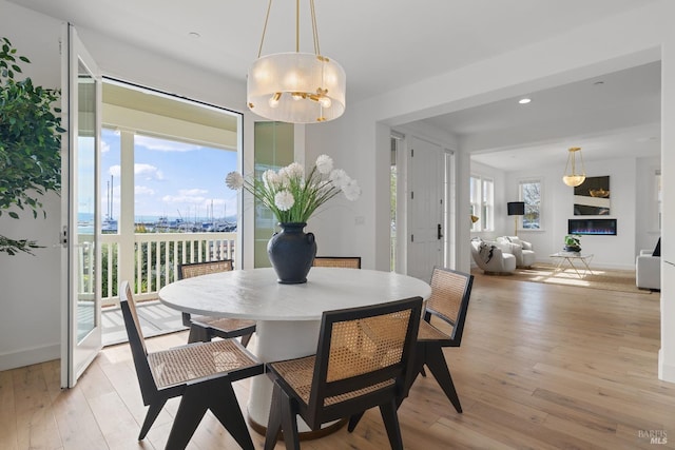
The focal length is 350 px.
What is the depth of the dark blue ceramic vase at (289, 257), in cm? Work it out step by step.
Opposite edges: (292, 222), (292, 284)
Real span ~ 32.8 cm
Span in the image = 284 - 222 = 62 px
Depth = focal length * real span / span in the image = 350 * 32.8 / 62 = 185.2 cm
